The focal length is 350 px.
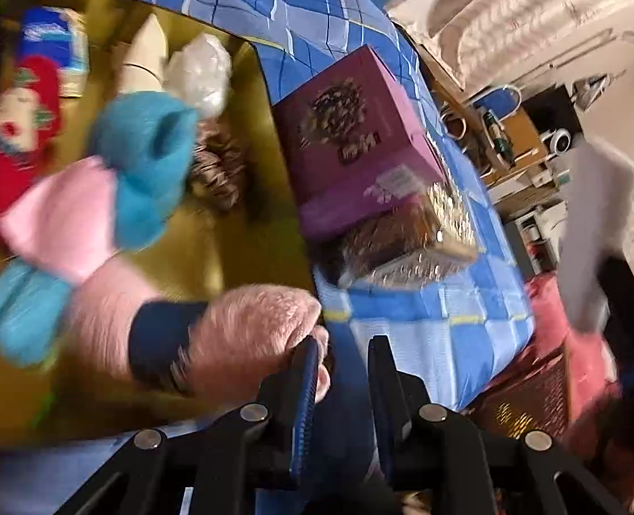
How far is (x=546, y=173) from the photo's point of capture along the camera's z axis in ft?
6.820

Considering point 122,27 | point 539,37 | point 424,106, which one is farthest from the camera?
point 539,37

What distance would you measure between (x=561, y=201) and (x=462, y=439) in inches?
133.43

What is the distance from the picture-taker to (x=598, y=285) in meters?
0.122

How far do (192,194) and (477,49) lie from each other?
164.3 cm

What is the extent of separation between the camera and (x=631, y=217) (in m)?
0.103

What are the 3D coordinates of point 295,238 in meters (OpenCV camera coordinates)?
(-0.013, -0.011, 0.206)

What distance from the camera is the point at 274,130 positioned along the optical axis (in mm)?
229

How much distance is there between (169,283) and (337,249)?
0.454 feet

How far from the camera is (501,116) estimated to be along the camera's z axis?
201.0 centimetres

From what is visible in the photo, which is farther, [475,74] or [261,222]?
[475,74]

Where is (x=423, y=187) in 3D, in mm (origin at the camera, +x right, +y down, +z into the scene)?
(70, -46, 219)

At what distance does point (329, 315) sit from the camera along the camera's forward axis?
0.260 metres

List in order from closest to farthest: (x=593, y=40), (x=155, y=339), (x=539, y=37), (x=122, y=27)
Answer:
(x=155, y=339) < (x=122, y=27) < (x=539, y=37) < (x=593, y=40)

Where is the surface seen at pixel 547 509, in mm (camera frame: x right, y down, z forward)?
(43, 49, 42)

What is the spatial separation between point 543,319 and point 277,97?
3.848 ft

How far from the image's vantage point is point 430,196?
0.243 metres

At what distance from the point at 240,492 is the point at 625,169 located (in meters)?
0.171

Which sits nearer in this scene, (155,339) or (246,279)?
(155,339)

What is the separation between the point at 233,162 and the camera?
0.235 metres

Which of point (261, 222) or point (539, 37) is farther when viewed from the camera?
point (539, 37)

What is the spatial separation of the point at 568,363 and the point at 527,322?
7.81 inches

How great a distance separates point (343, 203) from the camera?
222 millimetres
